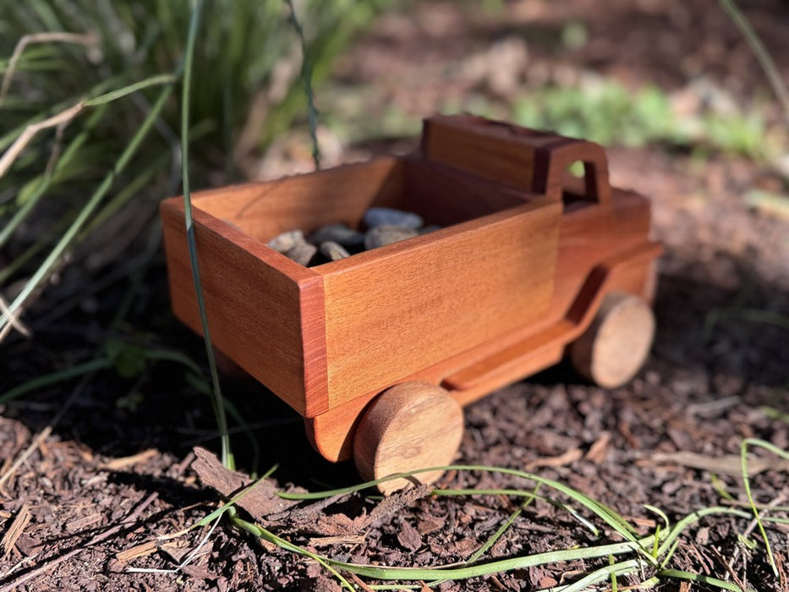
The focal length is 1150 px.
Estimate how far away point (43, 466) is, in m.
0.55
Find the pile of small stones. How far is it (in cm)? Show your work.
Pixel: (349, 238)
Endpoints: (271, 248), (435, 226)
Apparent size = √((435 - 271)² + (248 - 226)²) = 165 px
Real size ≈ 8.0 cm
Depth = focal length · real size / apparent size = 1150 · 8.0 / 165 = 55.8 cm
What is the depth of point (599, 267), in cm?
59.5
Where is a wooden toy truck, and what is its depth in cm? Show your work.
Pixel: (425, 287)
Endpoints: (185, 321), (659, 250)
Apparent size = √((659 - 185)² + (321 - 250)²) = 479 px
Real size ≈ 22.5 cm
Depth = focal length · real size / apparent size = 1150 · 22.5 / 479 = 54.0 cm
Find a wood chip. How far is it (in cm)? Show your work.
Pixel: (238, 482)
Endpoints: (194, 460), (282, 511)
Apparent size = √((282 - 194)² + (511 - 460)²) = 102 px
Real size ≈ 4.5 cm
Depth = focal length · real size / apparent size = 1150 · 4.5 / 102 = 50.7 cm
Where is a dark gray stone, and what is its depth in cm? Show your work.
Pixel: (392, 218)
Endpoints: (364, 216), (424, 221)
Apparent size = √((424 - 364)² + (221 - 216)²) = 60 px
Real size ≈ 3.0 cm
Depth = focal length · real size / apparent size = 1150 · 3.0 / 60 = 57.5 cm
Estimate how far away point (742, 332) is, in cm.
69.2
